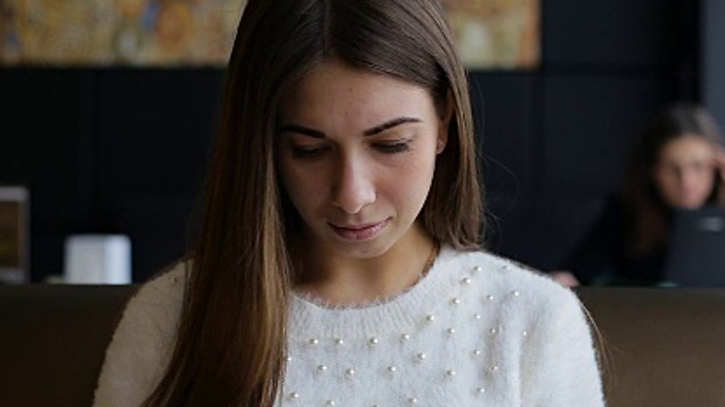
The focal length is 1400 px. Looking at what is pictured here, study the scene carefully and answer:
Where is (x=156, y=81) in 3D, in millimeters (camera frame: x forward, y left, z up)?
(4930, 724, 429)

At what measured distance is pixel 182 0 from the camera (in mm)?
4950

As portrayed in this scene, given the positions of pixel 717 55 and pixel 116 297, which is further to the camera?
pixel 717 55

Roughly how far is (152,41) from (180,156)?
42cm

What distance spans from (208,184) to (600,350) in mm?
446

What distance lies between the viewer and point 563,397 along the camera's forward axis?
55.9 inches

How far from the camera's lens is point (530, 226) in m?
4.76

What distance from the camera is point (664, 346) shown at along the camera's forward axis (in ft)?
4.86

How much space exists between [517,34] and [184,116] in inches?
47.4

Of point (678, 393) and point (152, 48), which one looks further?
point (152, 48)

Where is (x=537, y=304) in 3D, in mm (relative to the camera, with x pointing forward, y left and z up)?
(1468, -183, -106)

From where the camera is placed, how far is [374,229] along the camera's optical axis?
53.7 inches

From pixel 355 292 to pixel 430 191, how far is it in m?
0.13

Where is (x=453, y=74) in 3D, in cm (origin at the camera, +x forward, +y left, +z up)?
(139, -9, 13)

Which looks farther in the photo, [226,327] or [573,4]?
[573,4]

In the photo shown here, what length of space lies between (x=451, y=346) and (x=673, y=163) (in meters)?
2.28

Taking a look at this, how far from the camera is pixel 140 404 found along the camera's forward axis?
140 cm

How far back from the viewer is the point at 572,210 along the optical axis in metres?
4.56

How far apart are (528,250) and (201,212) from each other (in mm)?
3337

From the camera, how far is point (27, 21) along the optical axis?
4.97 m

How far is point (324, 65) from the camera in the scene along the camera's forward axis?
1338mm
